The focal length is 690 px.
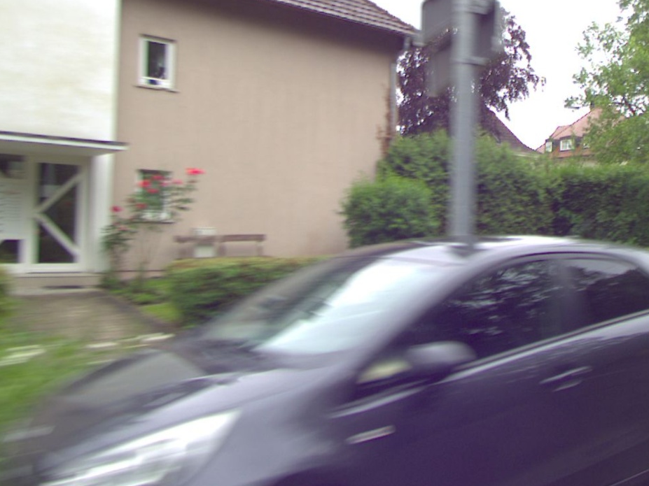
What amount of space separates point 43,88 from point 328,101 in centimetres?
631

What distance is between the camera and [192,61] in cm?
1516

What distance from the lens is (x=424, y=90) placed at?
50538 millimetres

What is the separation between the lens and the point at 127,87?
14.5m

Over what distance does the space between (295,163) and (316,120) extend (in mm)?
1140

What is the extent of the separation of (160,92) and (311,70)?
3.68 meters

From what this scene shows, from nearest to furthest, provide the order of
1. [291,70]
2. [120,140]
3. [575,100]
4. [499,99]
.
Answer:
[120,140] < [291,70] < [575,100] < [499,99]

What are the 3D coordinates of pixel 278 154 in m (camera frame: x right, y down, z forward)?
(-1.02, -1.98, 16.23)

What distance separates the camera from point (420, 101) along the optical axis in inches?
1974

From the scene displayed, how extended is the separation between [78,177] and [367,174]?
685 cm

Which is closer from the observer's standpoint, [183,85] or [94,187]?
[94,187]

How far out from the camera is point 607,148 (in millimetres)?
37795

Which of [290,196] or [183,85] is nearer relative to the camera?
[183,85]

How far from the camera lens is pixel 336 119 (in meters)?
17.0

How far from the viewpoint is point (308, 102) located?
16.6m

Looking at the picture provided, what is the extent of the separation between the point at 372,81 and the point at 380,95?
398 millimetres

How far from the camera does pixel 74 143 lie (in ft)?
38.2

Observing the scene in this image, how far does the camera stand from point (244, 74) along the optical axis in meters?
15.7

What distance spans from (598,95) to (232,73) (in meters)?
30.7

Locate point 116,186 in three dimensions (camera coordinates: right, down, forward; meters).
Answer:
(-4.07, -1.10, 14.46)

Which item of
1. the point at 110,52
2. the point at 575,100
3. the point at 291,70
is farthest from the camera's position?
the point at 575,100

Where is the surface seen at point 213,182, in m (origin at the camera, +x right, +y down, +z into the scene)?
(-2.35, -1.28, 15.47)

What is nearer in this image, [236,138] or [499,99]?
[236,138]
